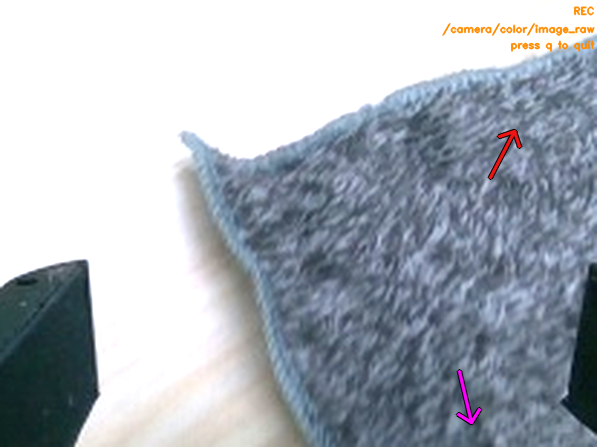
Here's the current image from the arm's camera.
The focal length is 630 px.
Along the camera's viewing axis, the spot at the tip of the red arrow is 17.6 centimeters out.
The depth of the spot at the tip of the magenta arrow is 13.6 centimeters.
